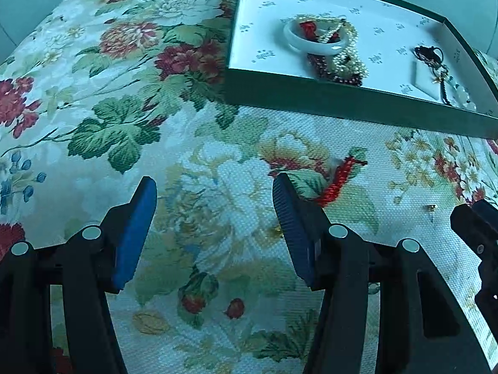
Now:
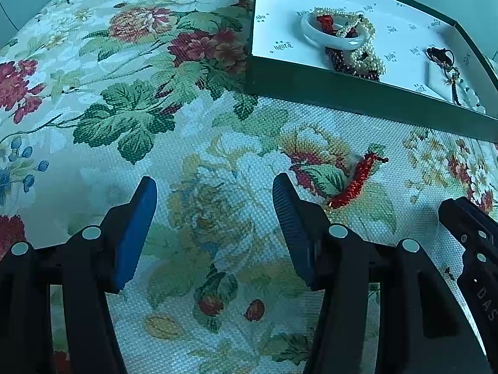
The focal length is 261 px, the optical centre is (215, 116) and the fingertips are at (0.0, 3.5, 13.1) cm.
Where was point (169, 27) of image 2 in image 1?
[156, 42]
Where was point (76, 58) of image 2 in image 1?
[70, 74]
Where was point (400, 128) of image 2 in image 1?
[383, 130]
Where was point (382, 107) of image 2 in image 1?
[365, 110]
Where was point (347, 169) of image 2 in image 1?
[326, 173]
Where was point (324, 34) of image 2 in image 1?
[305, 40]
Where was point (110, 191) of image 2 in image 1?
[101, 200]
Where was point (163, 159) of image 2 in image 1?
[149, 168]
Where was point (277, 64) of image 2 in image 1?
[256, 75]
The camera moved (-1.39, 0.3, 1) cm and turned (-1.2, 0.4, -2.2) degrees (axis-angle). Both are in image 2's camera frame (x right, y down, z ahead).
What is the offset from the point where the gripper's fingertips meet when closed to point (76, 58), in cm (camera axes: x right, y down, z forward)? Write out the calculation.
In image 1: (70, 74)
Lens distortion: too large to triangulate
Depth by eye ≈ 21.5 cm
Right of the camera ≈ -12.9 cm
Down from the camera ≈ -5.5 cm
Offset = (right, down, depth) − fingertips = (-12.9, -5.5, 21.5) − (0.0, 3.5, 13.1) = (-12.9, -9.0, 8.4) cm
Is that point where the fingertips would close? no
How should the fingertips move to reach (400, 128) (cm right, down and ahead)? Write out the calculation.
In image 1: (383, 130)
Lens distortion: too large to triangulate
Depth by eye ≈ 17.3 cm
Right of the camera ≈ 15.0 cm
Down from the camera ≈ 1.0 cm
Offset = (right, down, depth) − fingertips = (15.0, 1.0, 17.3) − (0.0, 3.5, 13.1) = (15.0, -2.5, 4.2) cm
Is that point where the fingertips would close? no
